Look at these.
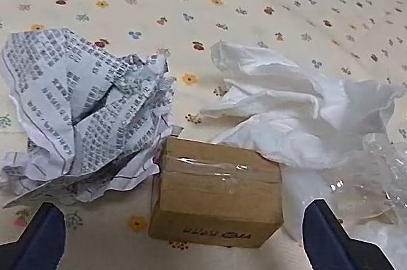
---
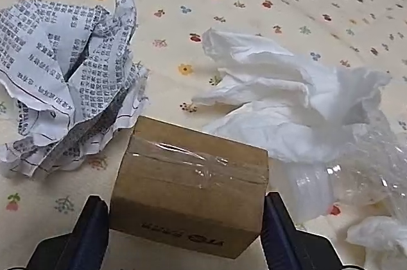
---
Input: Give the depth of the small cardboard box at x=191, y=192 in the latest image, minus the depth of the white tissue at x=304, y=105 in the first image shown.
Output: -4.4 cm.
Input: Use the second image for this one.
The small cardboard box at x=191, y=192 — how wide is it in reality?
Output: 4.5 cm.
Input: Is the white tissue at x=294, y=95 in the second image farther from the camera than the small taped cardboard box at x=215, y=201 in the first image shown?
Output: Yes.
